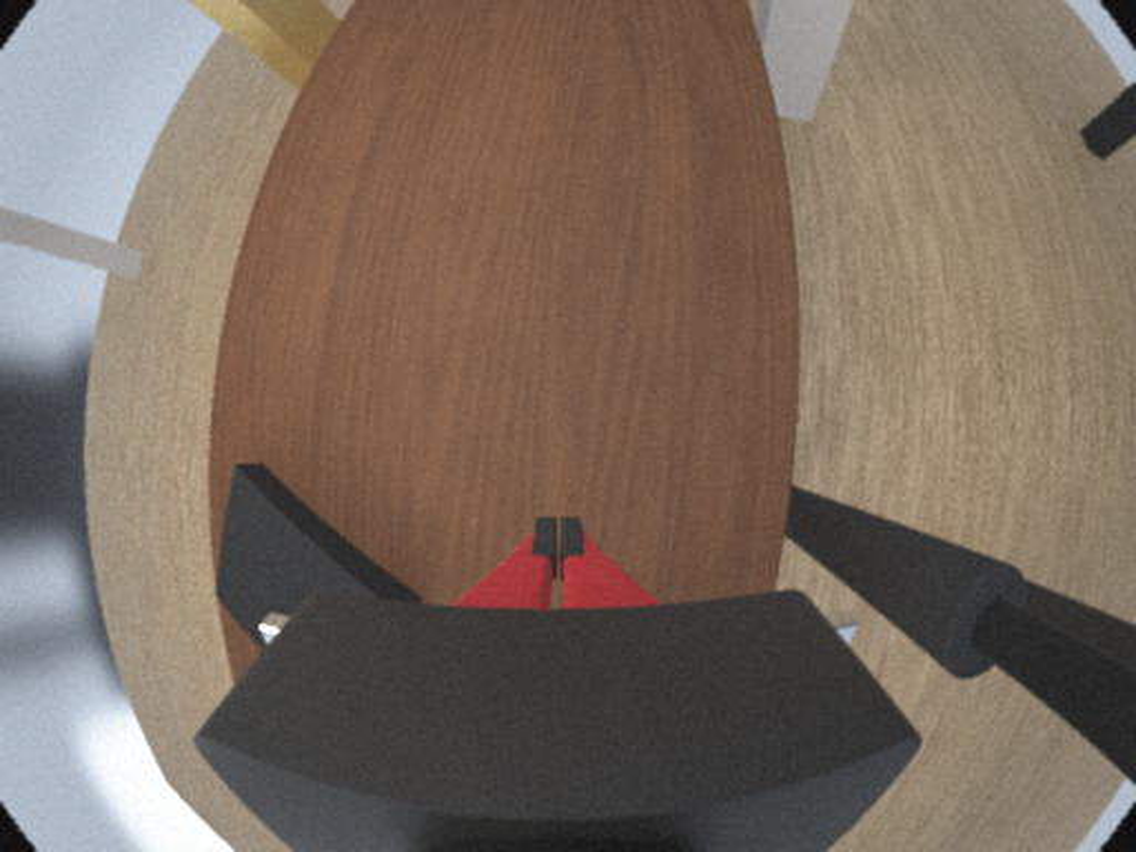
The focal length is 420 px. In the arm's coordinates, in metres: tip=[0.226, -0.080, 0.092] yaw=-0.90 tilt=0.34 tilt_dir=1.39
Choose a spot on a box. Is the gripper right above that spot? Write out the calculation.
Box: at (287, 555)
Where the gripper would land: (602, 490)
Gap right in the picture ~ -0.235 m
Gap up in the picture ~ -0.058 m
Picture right, in the arm's axes = (cos(yaw), sin(yaw)) = (cos(-0.90), sin(-0.90)) = (0.622, -0.783)
Picture up, in the arm's axes = (-sin(yaw), cos(yaw)) = (0.783, 0.622)
Move = gap right * picture right + gap up * picture up = -0.235 * (0.622, -0.783) + (-0.058) * (0.783, 0.622) = (-0.192, 0.148) m
New position = tip + move = (0.226, -0.080) + (-0.192, 0.148) = (0.034, 0.068) m
Length of the move = sqrt((-0.192)**2 + 0.148**2) = 0.242 m
Lined up (within 0.02 m)? 0.242 >= 0.02, so no
